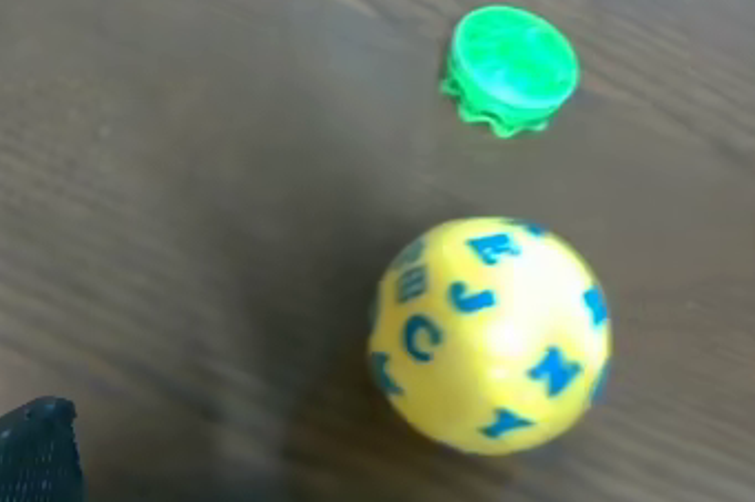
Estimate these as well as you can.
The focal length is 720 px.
how much do we shift the wrist sideways to center the fingers on the yellow blue-lettered ball seen at 490,335
Roughly is fine.
=> 0.02 m to the right
What forward distance along the tool axis separates the fingertips from the yellow blue-lettered ball seen at 490,335? Roughly is fine.
=> about 0.07 m
